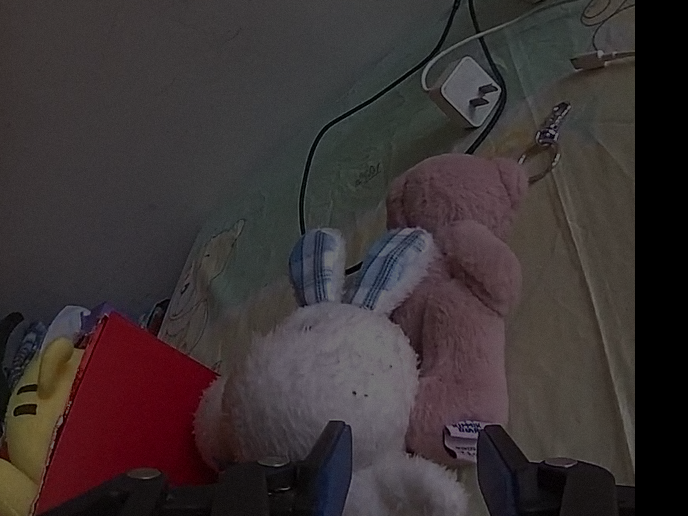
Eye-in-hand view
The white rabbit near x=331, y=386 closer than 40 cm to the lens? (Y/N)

Y

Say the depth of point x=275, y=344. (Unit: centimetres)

20.9

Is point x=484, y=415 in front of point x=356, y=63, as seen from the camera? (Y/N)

Y

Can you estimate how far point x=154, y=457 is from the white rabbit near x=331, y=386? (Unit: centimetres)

15.7

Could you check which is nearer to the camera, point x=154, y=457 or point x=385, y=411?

point x=385, y=411

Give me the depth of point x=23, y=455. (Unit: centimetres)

26.5

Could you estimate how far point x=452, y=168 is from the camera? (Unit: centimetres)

27.0

